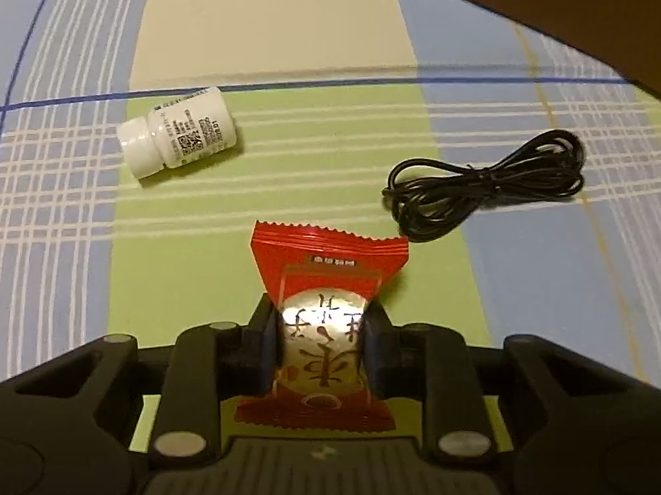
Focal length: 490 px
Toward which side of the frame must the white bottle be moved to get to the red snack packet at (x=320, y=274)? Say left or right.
right
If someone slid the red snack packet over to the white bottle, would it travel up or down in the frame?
up
